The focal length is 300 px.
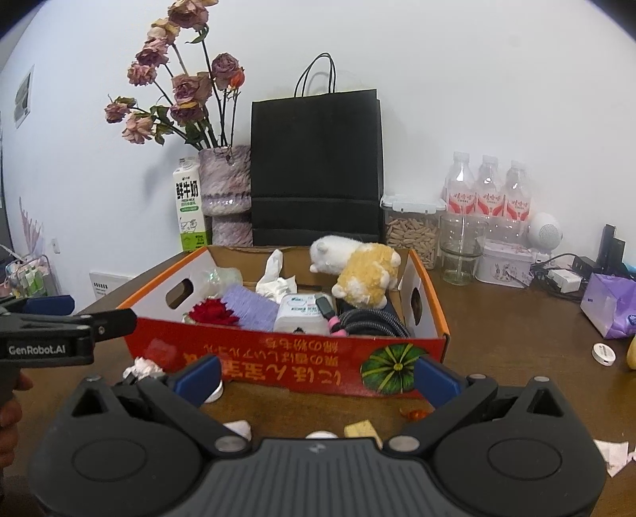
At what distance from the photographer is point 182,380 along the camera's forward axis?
0.09 m

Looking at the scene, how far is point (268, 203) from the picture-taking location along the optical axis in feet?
1.85

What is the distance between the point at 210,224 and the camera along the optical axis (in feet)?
2.23

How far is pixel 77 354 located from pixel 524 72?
0.80 metres

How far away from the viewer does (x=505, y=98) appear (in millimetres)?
427

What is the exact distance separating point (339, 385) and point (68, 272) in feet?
5.33

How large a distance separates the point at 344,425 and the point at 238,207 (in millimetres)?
497

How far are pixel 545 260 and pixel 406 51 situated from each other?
0.52m

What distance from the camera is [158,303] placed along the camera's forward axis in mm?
332

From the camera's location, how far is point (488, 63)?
1.324ft

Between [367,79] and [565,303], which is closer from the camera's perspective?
[565,303]

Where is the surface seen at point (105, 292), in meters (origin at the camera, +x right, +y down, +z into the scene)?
(-0.947, 0.023, 1.058)

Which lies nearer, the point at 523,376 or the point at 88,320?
the point at 88,320

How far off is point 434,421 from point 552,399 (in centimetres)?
4.2

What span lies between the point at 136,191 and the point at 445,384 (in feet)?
3.34

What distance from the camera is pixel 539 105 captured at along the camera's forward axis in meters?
0.40

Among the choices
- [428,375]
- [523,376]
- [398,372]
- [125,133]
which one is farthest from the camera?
[125,133]

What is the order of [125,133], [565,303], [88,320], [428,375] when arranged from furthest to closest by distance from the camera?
[125,133], [565,303], [88,320], [428,375]

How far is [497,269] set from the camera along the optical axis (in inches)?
18.09

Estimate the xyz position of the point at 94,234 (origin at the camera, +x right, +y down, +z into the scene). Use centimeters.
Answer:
(-93.4, -22.0, 95.2)

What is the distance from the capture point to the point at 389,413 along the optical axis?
238mm

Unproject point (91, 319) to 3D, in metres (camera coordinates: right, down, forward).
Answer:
(-0.139, 0.020, 0.140)

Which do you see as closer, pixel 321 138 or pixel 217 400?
pixel 217 400
